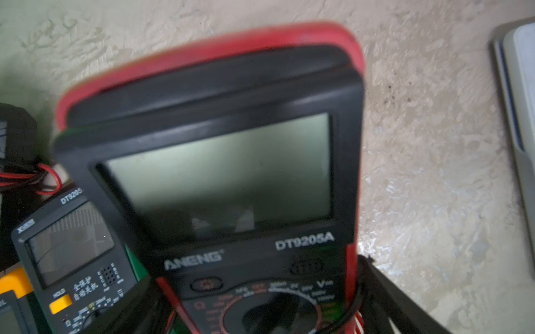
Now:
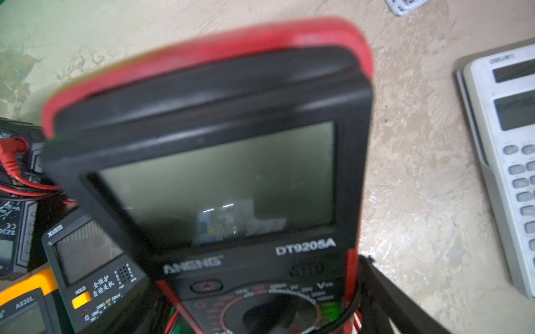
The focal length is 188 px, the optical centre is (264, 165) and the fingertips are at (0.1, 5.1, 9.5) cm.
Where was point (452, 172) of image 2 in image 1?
[480, 159]
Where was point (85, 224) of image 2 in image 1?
[61, 218]
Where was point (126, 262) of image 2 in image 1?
[111, 261]
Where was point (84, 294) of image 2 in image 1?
[63, 297]
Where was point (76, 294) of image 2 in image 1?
[54, 297]
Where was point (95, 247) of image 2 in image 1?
[76, 244]
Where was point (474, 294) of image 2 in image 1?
[496, 291]
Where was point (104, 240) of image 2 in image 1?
[87, 236]
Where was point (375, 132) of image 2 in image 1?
[396, 112]
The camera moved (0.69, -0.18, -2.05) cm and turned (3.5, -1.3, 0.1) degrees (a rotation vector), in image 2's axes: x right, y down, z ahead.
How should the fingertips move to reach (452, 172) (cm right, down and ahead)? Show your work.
Same point in image 1: (480, 159)
Lens distortion: small
Corrected for the turn = (480, 159) rotated by (-3.5, 1.3, -0.1) degrees = (490, 170)
Shift in x = 490 - 452 = 38 px
Pixels from centre = 490 - 264 = 226 px
Depth = (focal length * move right - pixels from centre * move ahead) / shift = (188 * 0.69 - 226 * (-2.05)) / 38 = (129.72 - (-463.3)) / 38 = 593.02 / 38 = 15.6 cm
Right of the camera = (x - centre x) * depth / focal length = (452 - 264) * 15.6 / 188 = 15.6 cm
Down from the camera = (y - centre y) * depth / focal length = (172 - 165) * 15.6 / 188 = 0.6 cm
Offset = (right, down, depth) - fingertips = (15.6, 0.6, 15.6) - (0.1, 5.1, 9.5) = (15.5, -4.5, 6.1) cm
If I closed now, would that point be between the fingertips? no
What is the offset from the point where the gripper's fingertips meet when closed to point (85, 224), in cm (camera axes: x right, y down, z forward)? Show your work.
Same point in image 1: (61, 218)
Lens distortion: small
Corrected for the turn = (61, 218) rotated by (-3.5, 1.3, -0.1) degrees = (66, 230)
Shift in x = 66 - 85 = -19 px
Pixels from centre = 66 - 264 = -198 px
Depth = (focal length * move right - pixels from centre * move ahead) / shift = (188 * 0.69 - (-198) * (-2.05)) / (-19) = (129.72 - 405.9) / (-19) = -276.18 / (-19) = 14.5 cm
Right of the camera: about -13.9 cm
Down from the camera: about 4.3 cm
Offset = (right, down, depth) - fingertips = (-13.9, 4.3, 14.5) - (0.1, 5.1, 9.5) = (-14.0, -0.8, 5.0) cm
If I closed now, would that point be between the fingertips? no
